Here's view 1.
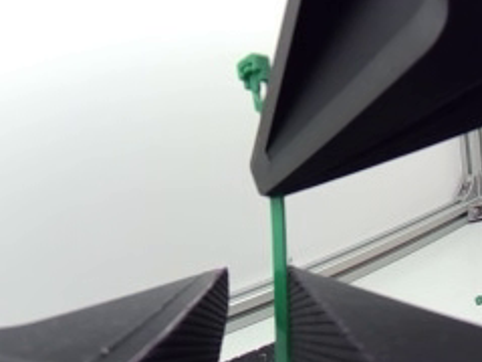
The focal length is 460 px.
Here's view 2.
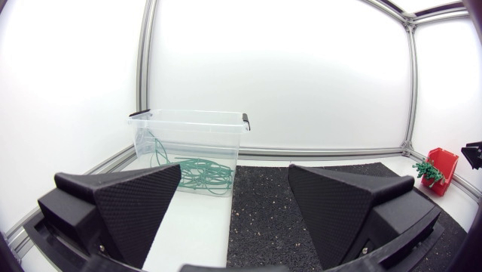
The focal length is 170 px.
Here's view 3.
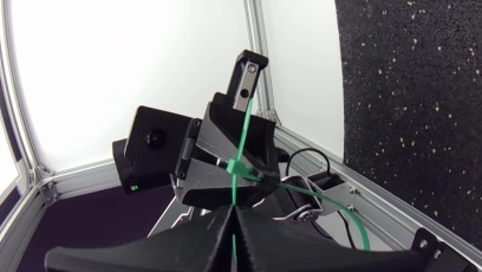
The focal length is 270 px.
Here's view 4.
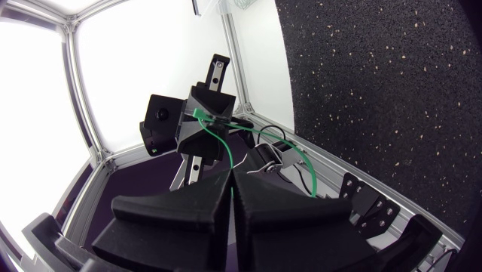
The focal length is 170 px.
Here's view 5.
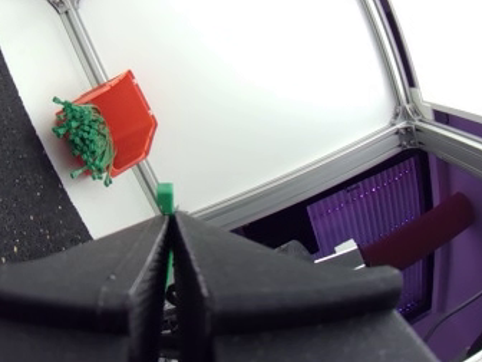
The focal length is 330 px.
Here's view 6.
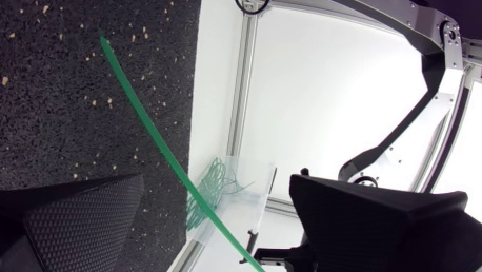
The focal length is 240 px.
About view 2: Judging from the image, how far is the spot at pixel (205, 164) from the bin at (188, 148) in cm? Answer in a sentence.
The actual distance between the spot at pixel (205, 164) and the bin at (188, 148) is close to 5.0 centimetres.
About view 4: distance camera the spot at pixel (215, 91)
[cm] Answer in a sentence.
The estimated depth of the spot at pixel (215, 91) from the camera is 17.7 centimetres.
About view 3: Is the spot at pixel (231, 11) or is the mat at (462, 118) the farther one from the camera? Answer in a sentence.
Between the spot at pixel (231, 11) and the mat at (462, 118), the more distant from the lens is the spot at pixel (231, 11).
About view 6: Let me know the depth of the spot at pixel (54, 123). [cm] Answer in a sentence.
From the lens, the spot at pixel (54, 123) is about 14.6 centimetres away.
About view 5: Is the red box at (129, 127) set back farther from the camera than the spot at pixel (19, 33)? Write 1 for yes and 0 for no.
1
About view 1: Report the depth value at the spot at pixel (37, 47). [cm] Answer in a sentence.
The range from the camera to the spot at pixel (37, 47) is 49.8 centimetres.
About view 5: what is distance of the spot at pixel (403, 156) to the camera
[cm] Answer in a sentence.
The camera is separated from the spot at pixel (403, 156) by 272.9 centimetres.
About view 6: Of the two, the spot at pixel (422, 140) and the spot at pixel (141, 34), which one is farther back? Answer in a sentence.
Of the spot at pixel (422, 140) and the spot at pixel (141, 34), the one farther from the camera is the spot at pixel (422, 140).
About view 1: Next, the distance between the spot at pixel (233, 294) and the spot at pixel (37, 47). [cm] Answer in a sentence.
As the crow flies, the spot at pixel (233, 294) to the spot at pixel (37, 47) is 41.0 centimetres.
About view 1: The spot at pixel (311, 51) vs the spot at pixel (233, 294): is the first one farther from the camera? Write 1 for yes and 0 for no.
0
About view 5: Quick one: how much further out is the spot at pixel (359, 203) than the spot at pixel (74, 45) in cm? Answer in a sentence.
The range offset of the spot at pixel (359, 203) beyond the spot at pixel (74, 45) is 222.7 centimetres.
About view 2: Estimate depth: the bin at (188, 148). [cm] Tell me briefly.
The scene depth at the bin at (188, 148) is 34.2 centimetres.
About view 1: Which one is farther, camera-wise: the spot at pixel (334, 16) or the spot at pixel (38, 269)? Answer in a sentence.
Between the spot at pixel (334, 16) and the spot at pixel (38, 269), the more distant from the lens is the spot at pixel (38, 269).
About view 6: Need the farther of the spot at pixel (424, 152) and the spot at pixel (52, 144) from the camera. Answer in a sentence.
Of the spot at pixel (424, 152) and the spot at pixel (52, 144), the more distant from the viewpoint is the spot at pixel (424, 152).
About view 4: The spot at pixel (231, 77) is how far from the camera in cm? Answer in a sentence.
From the lens, the spot at pixel (231, 77) is about 78.5 centimetres away.
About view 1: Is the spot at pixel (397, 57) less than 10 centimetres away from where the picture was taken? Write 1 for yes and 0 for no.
1
